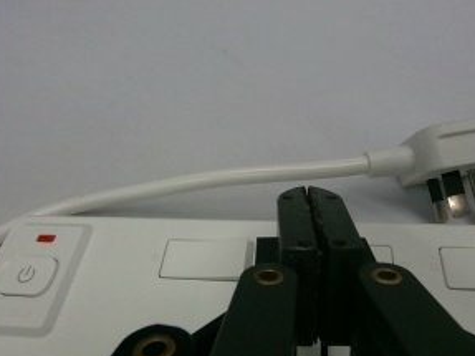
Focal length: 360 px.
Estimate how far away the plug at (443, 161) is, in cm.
13.1
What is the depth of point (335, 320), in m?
0.076
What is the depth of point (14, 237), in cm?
12.5
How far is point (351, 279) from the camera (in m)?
0.073
